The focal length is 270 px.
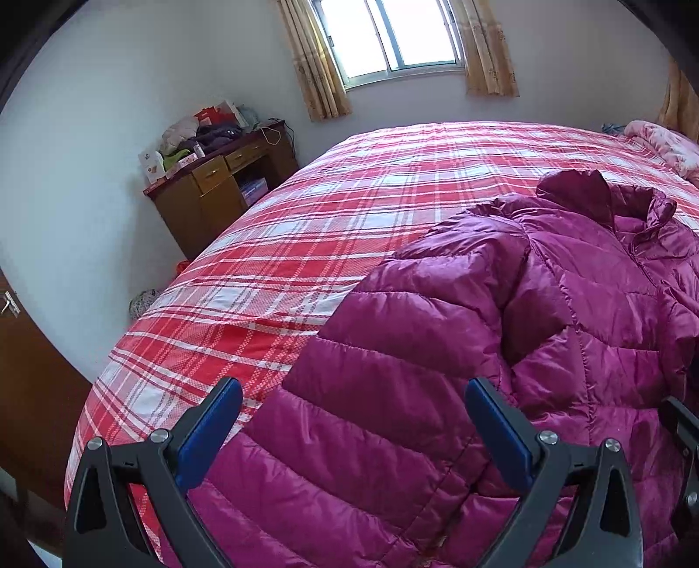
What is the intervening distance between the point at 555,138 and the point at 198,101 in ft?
8.191

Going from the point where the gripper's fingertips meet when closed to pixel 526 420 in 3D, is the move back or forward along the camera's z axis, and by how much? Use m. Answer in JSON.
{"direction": "back", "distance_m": 0.058}

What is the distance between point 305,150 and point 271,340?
2252 millimetres

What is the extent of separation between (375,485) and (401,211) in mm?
340

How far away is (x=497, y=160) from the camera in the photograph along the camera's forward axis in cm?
43.6

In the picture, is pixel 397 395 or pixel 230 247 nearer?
pixel 397 395

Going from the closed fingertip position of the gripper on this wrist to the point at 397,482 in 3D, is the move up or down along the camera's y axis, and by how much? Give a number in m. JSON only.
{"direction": "down", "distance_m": 0.067}

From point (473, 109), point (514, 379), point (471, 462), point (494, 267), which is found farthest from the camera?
point (473, 109)

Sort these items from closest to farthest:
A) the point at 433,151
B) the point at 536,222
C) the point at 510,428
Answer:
the point at 510,428 → the point at 536,222 → the point at 433,151

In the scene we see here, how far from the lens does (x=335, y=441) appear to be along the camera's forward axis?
15.2 centimetres

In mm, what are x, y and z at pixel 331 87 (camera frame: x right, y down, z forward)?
(-150, -1608, 1562)

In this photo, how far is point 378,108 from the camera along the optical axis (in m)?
1.648

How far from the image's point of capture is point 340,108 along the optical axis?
1.674m

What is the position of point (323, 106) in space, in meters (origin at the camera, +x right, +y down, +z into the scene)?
(-0.217, -1.491, 1.679)

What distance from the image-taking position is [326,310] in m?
0.264

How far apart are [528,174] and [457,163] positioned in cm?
15.0

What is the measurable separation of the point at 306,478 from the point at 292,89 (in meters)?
2.433

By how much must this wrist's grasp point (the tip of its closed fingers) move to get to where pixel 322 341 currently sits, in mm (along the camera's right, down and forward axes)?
(-22, -4, 74)

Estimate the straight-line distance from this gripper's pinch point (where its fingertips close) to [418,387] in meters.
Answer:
0.047

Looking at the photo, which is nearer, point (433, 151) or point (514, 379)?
point (514, 379)

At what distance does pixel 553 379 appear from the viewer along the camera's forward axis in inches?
4.60

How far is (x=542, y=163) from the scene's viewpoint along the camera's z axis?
1.269ft

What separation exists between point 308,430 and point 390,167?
20.99 inches

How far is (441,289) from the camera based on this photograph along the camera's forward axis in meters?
0.175

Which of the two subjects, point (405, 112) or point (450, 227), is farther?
point (405, 112)

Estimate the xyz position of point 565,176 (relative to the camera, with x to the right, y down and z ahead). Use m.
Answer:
(0.282, -0.163, 0.242)

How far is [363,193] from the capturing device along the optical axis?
0.451 m
